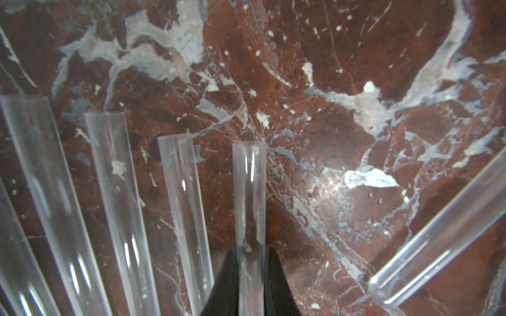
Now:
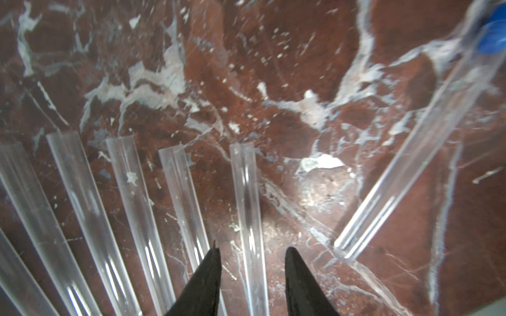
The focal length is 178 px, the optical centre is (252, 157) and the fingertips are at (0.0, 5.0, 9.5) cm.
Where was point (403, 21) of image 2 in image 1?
out of view
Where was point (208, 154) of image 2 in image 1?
[224, 150]
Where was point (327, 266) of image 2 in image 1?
[354, 304]
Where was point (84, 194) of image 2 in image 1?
[51, 183]
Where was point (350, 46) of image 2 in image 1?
[437, 27]
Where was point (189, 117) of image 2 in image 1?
[204, 97]
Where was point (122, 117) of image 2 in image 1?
[111, 85]
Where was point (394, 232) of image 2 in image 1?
[445, 274]
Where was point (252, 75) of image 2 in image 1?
[296, 50]
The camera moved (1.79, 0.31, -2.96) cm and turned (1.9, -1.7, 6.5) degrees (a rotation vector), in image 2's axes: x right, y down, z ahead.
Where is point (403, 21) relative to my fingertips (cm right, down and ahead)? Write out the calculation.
In image 1: out of view, so can't triangulate
Depth by eye: about 10.3 cm
Right of the camera: about 8.8 cm
Down from the camera: about -7.4 cm
Offset = (right, down, depth) - fingertips = (8.8, -7.4, 10.3) - (0.0, 5.0, 9.5) = (8.8, -12.4, 0.8) cm
Between the fingers? no
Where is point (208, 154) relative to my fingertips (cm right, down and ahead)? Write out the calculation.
In image 1: (224, 150)
Lens distortion: small
With the camera's turn undone = (224, 150) rotated by (-1.9, 1.7, -6.5) degrees = (229, 159)
Shift in x = 229 - 208 = 21 px
Pixels from centre = 229 - 252 = -23 px
Depth = (focal length * move right - pixels from centre * move ahead) / shift = (178 * 1.79 - (-23) * (-2.96)) / 21 = (318.62 - 68.08) / 21 = 250.54 / 21 = 11.9 cm
Right of the camera = (x - centre x) * depth / focal length = (208 - 252) * 11.9 / 178 = -2.9 cm
Down from the camera = (y - centre y) * depth / focal length = (154 - 157) * 11.9 / 178 = -0.2 cm
Offset = (right, down, depth) - fingertips = (-2.9, -0.2, 11.9) - (0.0, 5.0, 9.5) = (-2.9, -5.2, 2.4) cm
Between the fingers? no
